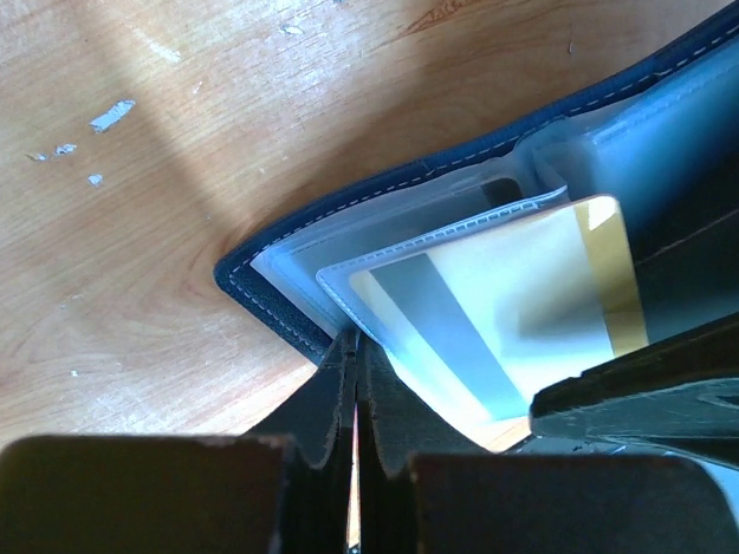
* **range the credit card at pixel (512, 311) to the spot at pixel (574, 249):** 0.021 meters
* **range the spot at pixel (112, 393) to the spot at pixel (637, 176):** 0.131 meters
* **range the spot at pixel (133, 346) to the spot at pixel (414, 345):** 0.069 meters
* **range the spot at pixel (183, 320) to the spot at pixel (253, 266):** 0.023 meters
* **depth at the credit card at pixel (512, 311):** 0.115 meters
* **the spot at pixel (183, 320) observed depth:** 0.126 meters
